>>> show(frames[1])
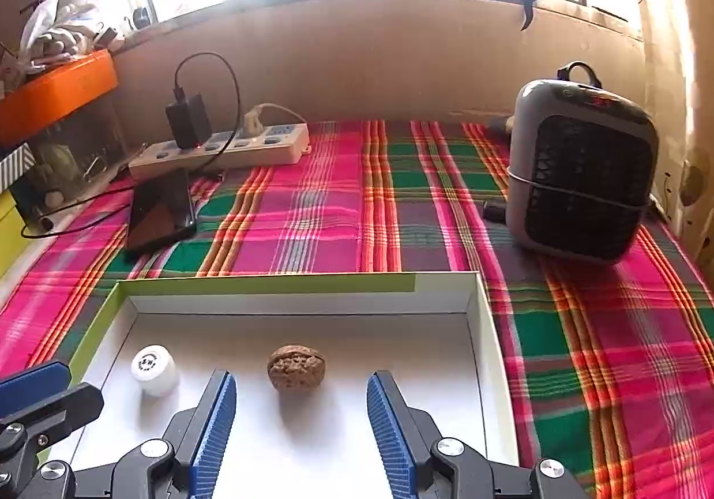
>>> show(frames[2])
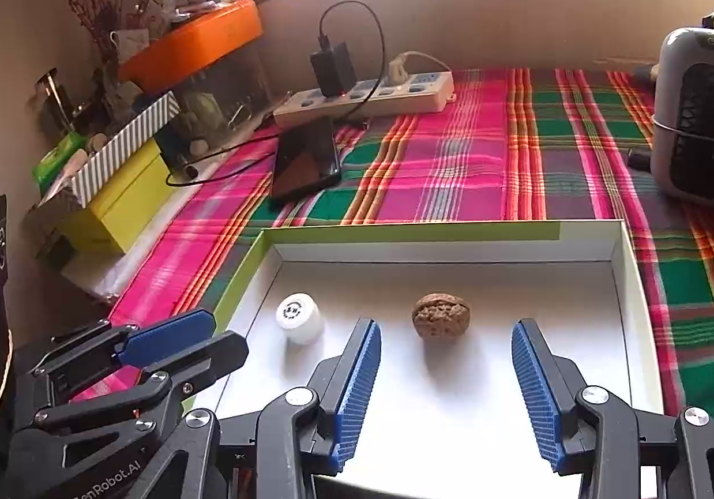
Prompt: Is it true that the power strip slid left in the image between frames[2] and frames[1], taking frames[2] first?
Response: yes

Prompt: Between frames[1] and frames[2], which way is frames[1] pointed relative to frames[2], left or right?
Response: right

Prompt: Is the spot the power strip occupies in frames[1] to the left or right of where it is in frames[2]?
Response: left

